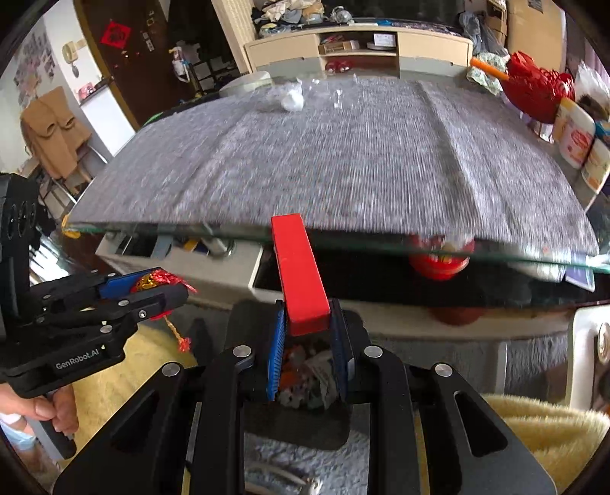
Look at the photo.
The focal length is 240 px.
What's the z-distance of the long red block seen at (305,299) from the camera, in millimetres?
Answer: ~114 mm
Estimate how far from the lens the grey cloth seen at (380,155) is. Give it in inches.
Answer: ~8.7 in
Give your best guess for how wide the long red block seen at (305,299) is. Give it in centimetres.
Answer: ~2.0 cm
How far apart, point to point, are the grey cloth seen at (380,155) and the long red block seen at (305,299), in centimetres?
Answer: ~18.2 cm
